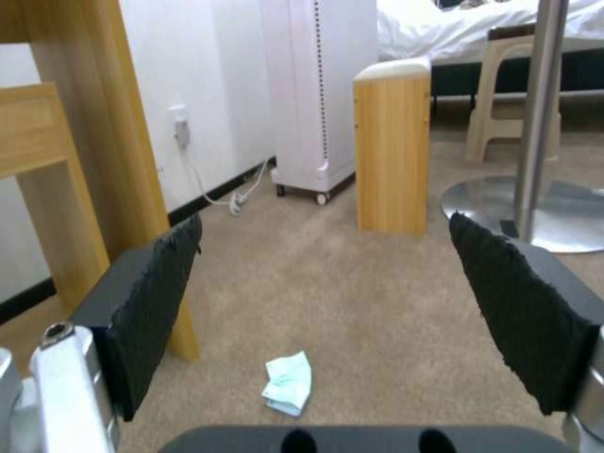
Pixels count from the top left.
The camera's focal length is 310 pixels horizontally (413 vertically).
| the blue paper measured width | 0.094 meters |
